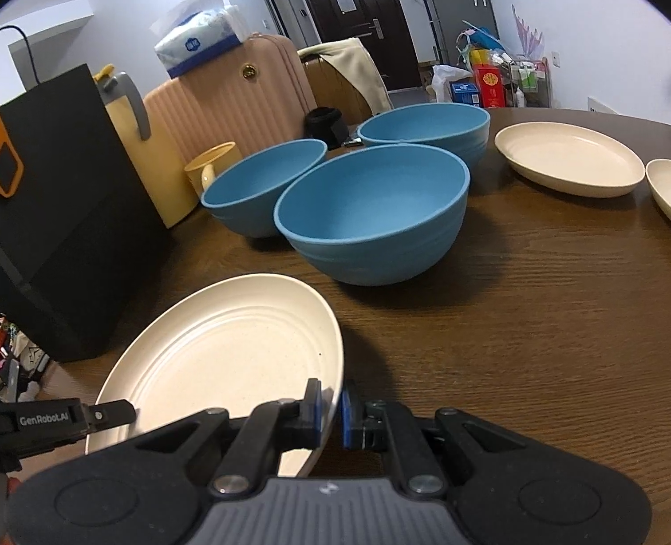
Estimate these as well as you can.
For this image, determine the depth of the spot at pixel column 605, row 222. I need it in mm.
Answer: About 243 mm from the camera.
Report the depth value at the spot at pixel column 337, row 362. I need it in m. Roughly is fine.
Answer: It's about 0.14 m away.
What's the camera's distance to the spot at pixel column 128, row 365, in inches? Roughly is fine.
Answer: Roughly 8 in from the viewpoint.
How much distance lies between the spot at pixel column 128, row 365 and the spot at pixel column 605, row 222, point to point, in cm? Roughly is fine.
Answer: roughly 44 cm
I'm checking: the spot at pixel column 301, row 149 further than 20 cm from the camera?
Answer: yes
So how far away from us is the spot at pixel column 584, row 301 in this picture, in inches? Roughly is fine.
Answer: The spot at pixel column 584, row 301 sits about 8 in away.
